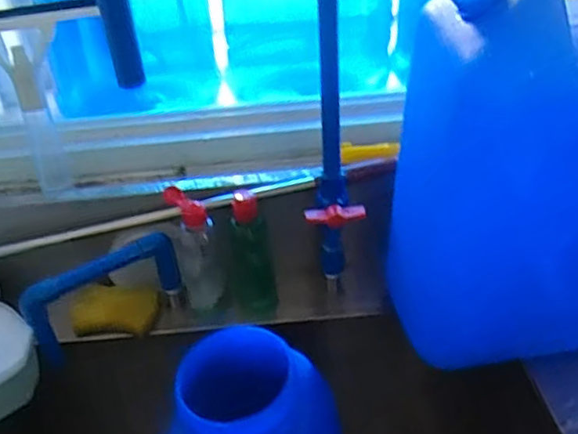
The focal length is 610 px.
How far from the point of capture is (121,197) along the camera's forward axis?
2.405 ft

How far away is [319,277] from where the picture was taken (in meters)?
0.795

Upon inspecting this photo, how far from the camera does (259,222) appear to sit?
0.713 m

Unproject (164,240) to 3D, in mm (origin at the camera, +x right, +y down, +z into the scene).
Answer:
(-148, 28, 720)

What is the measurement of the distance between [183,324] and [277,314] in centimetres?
12.3

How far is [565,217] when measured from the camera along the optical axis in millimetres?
549

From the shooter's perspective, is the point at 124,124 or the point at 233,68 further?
the point at 233,68

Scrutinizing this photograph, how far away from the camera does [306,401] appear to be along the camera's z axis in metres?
0.578

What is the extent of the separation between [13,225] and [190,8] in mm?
415

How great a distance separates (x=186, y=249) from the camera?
73.2cm

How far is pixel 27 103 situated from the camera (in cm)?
71.6

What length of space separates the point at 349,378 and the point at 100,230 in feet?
1.940

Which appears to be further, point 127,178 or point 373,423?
point 373,423

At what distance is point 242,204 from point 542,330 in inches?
13.45

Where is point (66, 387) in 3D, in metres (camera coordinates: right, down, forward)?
(-0.334, 0.255, 0.901)

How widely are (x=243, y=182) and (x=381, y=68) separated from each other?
335 millimetres

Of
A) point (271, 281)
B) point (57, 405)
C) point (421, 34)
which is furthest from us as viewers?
point (57, 405)

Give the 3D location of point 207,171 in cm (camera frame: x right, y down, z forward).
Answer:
(-11.1, -6.1, 82.7)

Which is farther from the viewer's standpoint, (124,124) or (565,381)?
(124,124)

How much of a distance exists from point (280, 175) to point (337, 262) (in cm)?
13.0

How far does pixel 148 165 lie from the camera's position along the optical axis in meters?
0.800

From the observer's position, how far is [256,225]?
71.5 centimetres

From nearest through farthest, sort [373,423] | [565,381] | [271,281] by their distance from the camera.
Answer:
[565,381]
[271,281]
[373,423]
